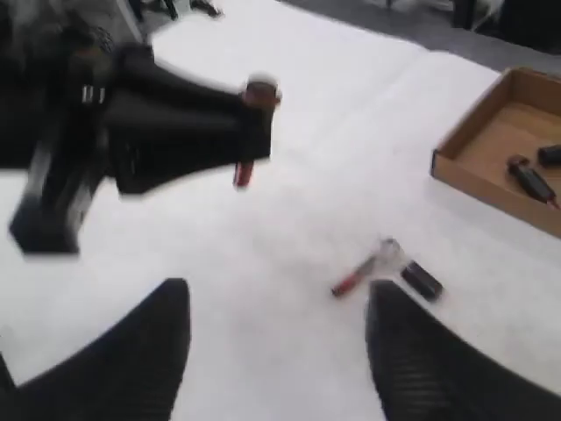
Q: What's the depth of the white worktop at 289,202 in this frame? Tell me briefly.
A: The white worktop at 289,202 is at a depth of 46.1 centimetres.
Q: Can you measure point 225,285 to the white worktop at 289,202? Tell me briefly.
A: The direct distance between point 225,285 and the white worktop at 289,202 works out to 11.3 centimetres.
Q: what's the real distance point 421,207 to point 394,357
Tell me briefly.
A: Straight-line distance, point 421,207 to point 394,357: 35.3 centimetres.
Q: Guess how far point 95,303 is from the lens. Tell me briefly.
A: Point 95,303 is at a depth of 41.8 centimetres.
Q: What is the distance between the camera and point 269,316? Tell me briefly.
A: The distance from the camera to point 269,316 is 38.2 centimetres.
Q: Estimate how far from the lens point 394,357 is. Tell me briefly.
A: Seen from the camera, point 394,357 lies at a depth of 9.8 centimetres.
Q: checking depth order, point 136,74 or point 225,285 nearer the camera? Tell me briefly.
A: Checking point 136,74 against point 225,285, the one with less depth is point 136,74.
